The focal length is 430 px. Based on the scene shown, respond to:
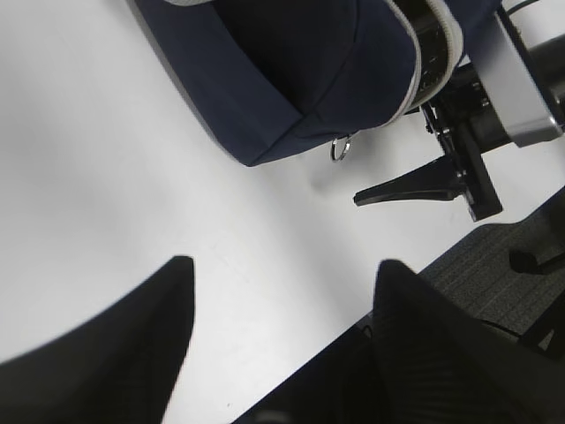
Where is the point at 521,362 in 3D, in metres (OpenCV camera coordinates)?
(0.039, 0.027, 0.071)

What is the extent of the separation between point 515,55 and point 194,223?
0.23m

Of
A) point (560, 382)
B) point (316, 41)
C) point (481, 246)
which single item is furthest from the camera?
point (481, 246)

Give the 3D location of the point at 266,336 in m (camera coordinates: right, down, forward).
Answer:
(-0.013, 0.107, 0.334)

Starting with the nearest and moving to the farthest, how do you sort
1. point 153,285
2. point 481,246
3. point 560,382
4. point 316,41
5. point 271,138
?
point 560,382, point 153,285, point 316,41, point 271,138, point 481,246

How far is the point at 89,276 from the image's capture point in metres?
0.30

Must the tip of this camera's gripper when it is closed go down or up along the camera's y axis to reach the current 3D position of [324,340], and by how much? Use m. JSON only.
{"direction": "down", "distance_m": 0.079}

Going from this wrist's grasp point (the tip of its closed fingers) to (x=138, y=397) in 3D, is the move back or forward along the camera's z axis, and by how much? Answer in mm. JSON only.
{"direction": "back", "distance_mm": 41}

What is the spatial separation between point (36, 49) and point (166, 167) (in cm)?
12.0

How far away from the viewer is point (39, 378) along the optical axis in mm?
60

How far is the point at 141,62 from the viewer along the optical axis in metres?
0.33

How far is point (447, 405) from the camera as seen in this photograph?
0.254 ft

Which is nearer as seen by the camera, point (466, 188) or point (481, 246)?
point (466, 188)

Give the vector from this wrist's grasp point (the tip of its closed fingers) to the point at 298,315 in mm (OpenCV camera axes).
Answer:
(10, 58, 224)

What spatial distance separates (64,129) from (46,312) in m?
0.13

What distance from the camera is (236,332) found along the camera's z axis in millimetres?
328

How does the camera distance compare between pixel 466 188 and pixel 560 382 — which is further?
pixel 466 188

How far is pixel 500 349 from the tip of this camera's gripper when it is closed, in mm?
57

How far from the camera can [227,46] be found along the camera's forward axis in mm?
253

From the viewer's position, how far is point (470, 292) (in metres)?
1.13

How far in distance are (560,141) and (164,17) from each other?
0.39m

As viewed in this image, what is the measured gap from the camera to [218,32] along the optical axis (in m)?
0.25

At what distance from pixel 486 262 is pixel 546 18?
32.63 inches

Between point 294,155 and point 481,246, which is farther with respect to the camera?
point 481,246

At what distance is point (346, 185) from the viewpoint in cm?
36.6

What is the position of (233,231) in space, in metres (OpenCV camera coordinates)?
(-0.038, 0.027, 0.335)

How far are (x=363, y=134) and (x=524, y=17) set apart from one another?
0.736 feet
